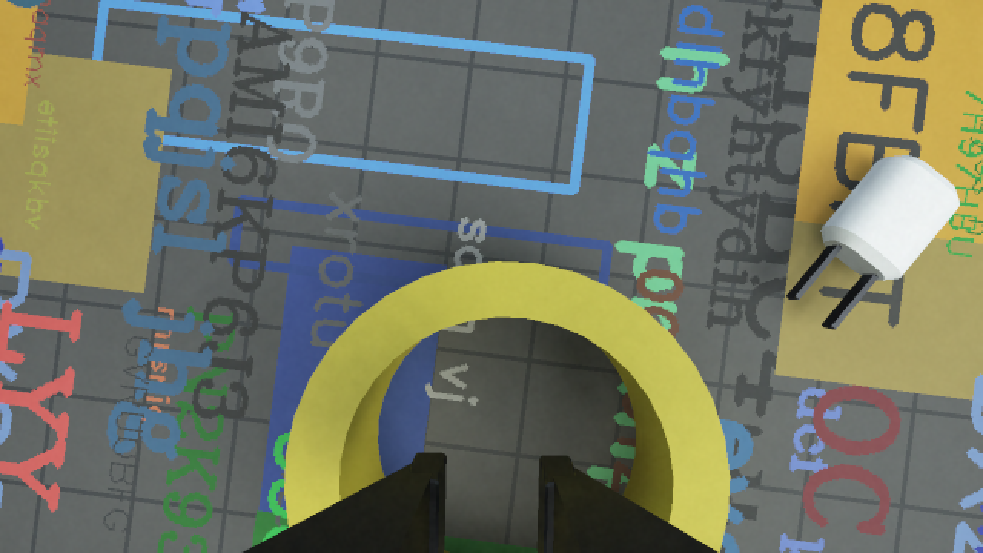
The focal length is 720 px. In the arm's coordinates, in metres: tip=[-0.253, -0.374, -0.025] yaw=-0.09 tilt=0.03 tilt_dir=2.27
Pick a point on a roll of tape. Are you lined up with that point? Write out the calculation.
Roll of tape: pixel (670, 383)
Spot straight below the gripper: (497, 432)
Error right in the image ≈ 0.039 m
Error up in the image ≈ 0.023 m
Image right, in the arm's axes = (cos(yaw), sin(yaw)) = (cos(-0.09), sin(-0.09)) = (0.996, -0.090)
Image up, in the arm's axes = (-sin(yaw), cos(yaw)) = (0.090, 0.996)
Move = error right × image right + error up × image up = 0.039 × (0.996, -0.090) + 0.023 × (0.090, 0.996) = (0.041, 0.019) m
Target = tip + move = (-0.253, -0.374) + (0.041, 0.019) = (-0.212, -0.355) m
Length of the move = √(0.041² + 0.019²) = 0.045 m
Lined up (within 0.02 m)? 0.045 ≥ 0.02, so no
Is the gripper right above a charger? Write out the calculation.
Charger: pixel (882, 226)
Spot straight below the gripper: (497, 432)
Error right in the image ≈ 0.100 m
Error up in the image ≈ 0.062 m
Image right, in the arm's axes = (cos(yaw), sin(yaw)) = (cos(-0.09), sin(-0.09)) = (0.996, -0.090)
Image up, in the arm's axes = (-sin(yaw), cos(yaw)) = (0.090, 0.996)
Move = error right × image right + error up × image up = 0.100 × (0.996, -0.090) + 0.062 × (0.090, 0.996) = (0.105, 0.053) m
Target = tip + move = (-0.253, -0.374) + (0.105, 0.053) = (-0.148, -0.321) m
Length of the move = √(0.105² + 0.053²) = 0.118 m
Lined up (within 0.02 m)? 0.118 ≥ 0.02, so no
